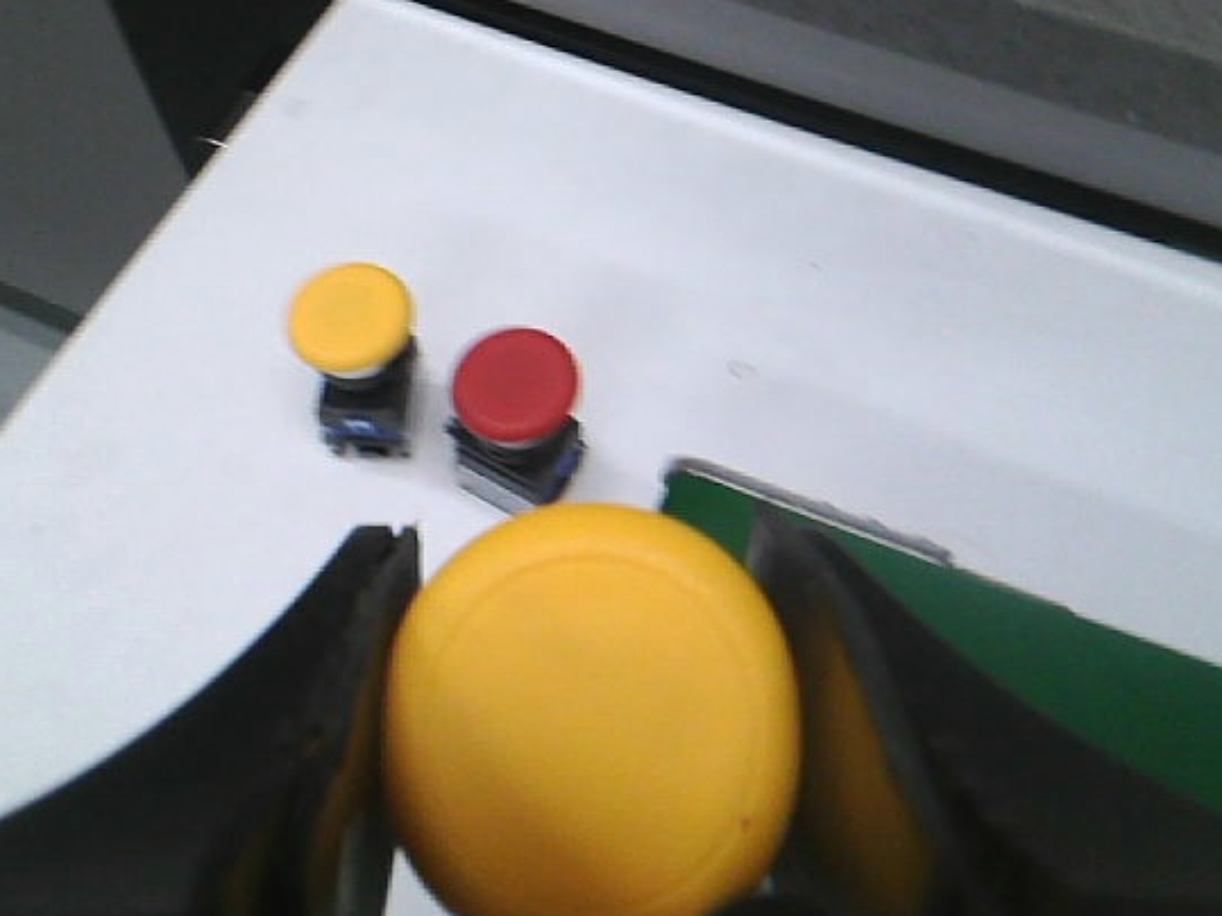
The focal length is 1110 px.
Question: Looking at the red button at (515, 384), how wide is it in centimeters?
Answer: 3.6

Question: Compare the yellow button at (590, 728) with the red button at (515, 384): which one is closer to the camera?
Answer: yellow button

